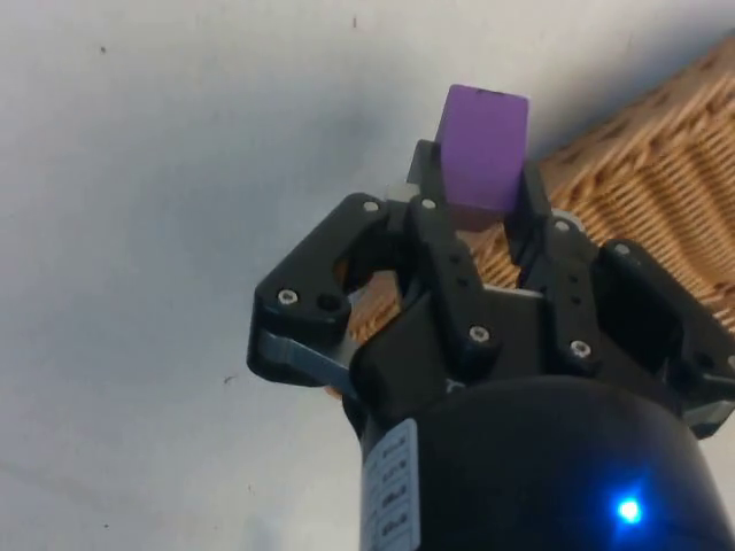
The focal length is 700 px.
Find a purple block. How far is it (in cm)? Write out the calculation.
Position in the image: (480, 155)
Edges: (468, 210), (491, 90)
Apparent span = sqrt((491 - 468)**2 + (210 - 90)**2) = 122 px
Real span ~ 4.0 cm
Depth = focal length * real span / apparent span = 700 * 4.0 / 122 = 23.0 cm
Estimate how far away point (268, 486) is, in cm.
54.3
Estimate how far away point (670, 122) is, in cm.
27.7
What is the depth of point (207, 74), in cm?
32.5
